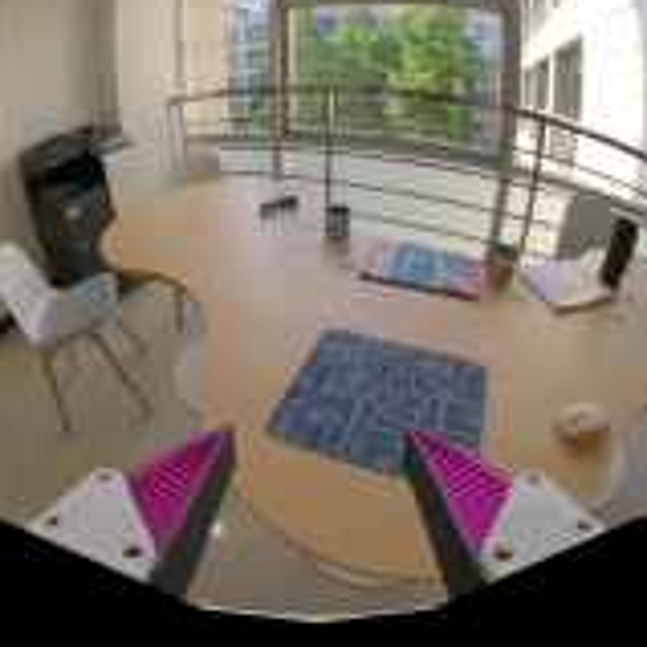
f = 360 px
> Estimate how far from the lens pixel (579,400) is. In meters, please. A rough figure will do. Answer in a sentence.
Pixel (579,400) lies at roughly 0.50 meters from the camera.
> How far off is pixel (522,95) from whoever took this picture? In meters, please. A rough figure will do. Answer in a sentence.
The distance from the camera to pixel (522,95) is 1.48 meters.
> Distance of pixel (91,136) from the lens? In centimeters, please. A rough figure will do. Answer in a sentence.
From where the picture was taken, pixel (91,136) is about 161 centimeters away.
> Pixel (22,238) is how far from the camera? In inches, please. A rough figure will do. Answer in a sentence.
The depth of pixel (22,238) is 68 inches.
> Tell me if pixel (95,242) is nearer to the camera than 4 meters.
yes
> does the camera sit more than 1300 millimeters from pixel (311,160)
yes
